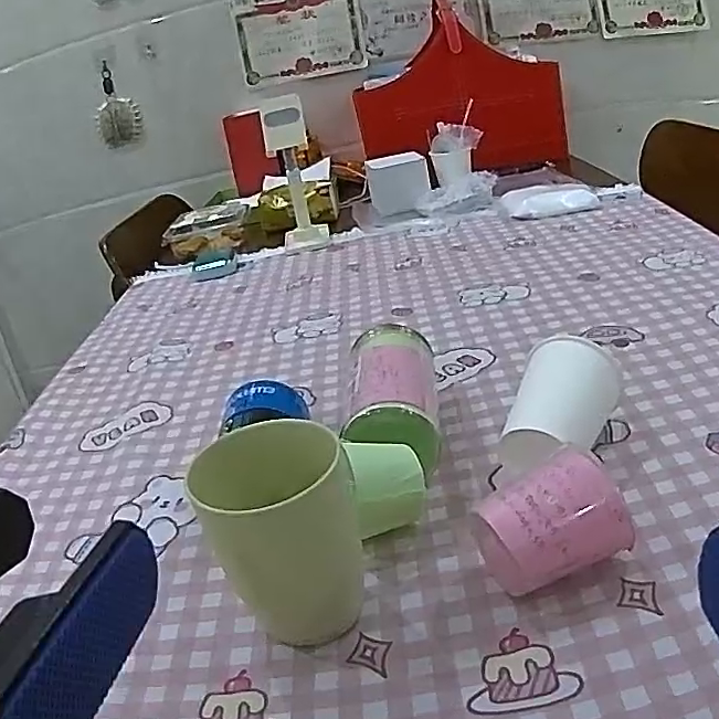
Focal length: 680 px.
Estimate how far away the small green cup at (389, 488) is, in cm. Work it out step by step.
Real size ≈ 5.3 cm
Opposite edges: (381, 444), (397, 531)
Size in the image = √((397 − 381)² + (531 − 444)²) = 88 px
Depth = focal length × real size / size in the image = 680 × 5.3 / 88 = 41.0 cm
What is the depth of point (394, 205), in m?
1.151
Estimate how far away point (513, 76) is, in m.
1.268
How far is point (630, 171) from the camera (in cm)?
157.9
